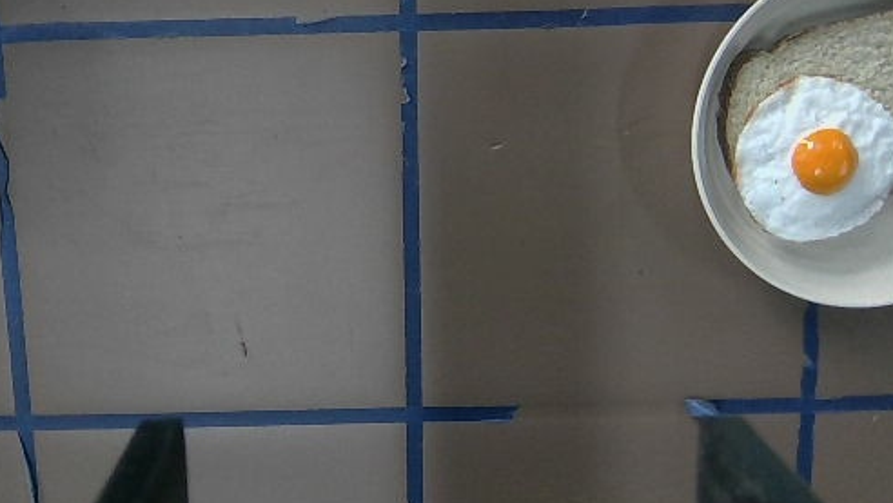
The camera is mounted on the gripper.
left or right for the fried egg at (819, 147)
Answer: right
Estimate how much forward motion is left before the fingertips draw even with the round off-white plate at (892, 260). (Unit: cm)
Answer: 32.8 cm
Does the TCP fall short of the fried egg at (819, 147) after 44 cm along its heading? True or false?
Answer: false
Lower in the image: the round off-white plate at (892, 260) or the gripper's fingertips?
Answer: the gripper's fingertips
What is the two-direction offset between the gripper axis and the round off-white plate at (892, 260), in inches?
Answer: right: 11.4 in, down: 2.0 in
